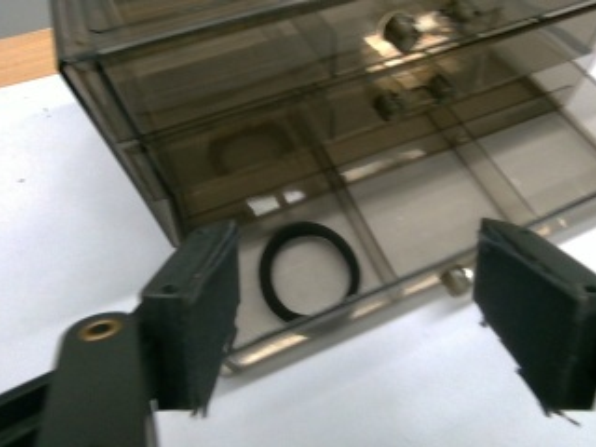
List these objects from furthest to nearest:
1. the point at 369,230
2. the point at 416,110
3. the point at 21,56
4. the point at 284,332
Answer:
the point at 21,56 > the point at 369,230 > the point at 416,110 > the point at 284,332

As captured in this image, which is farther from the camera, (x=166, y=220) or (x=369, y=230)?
(x=369, y=230)

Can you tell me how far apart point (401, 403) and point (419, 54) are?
0.137 metres

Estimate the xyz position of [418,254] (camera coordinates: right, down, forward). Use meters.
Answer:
(0.057, 0.014, 0.188)

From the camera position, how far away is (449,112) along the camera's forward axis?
20.7cm

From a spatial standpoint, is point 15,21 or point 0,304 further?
point 15,21

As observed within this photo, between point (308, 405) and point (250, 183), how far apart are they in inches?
4.05

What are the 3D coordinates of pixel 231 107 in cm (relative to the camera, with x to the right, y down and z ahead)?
(-2.3, -4.1, 14.3)

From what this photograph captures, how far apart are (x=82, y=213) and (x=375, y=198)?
5.91 inches

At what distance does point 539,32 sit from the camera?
0.564 ft

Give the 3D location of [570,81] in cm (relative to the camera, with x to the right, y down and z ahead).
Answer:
(14.8, -7.7, 21.1)

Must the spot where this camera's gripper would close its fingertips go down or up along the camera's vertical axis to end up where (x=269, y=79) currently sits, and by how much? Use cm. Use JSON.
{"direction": "up", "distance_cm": 5.7}

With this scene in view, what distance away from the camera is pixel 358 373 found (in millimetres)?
163

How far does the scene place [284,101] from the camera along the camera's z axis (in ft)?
0.491

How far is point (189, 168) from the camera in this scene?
0.158m

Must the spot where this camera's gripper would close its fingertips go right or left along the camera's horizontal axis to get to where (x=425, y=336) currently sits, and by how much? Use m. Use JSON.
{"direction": "right", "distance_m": 0.040}

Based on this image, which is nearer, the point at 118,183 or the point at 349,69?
the point at 349,69

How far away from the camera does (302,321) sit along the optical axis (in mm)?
141

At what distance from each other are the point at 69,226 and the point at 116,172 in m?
0.038

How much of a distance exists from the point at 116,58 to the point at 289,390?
13.1cm

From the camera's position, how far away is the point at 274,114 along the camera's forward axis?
153 mm

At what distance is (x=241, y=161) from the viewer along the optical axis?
0.540 ft

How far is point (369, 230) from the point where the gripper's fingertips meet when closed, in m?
0.086

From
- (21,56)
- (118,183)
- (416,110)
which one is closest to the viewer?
(416,110)

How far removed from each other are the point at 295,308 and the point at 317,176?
0.068 m

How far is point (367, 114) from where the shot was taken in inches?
6.75

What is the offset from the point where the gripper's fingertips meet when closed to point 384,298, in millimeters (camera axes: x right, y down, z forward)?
(23, 25, 61)
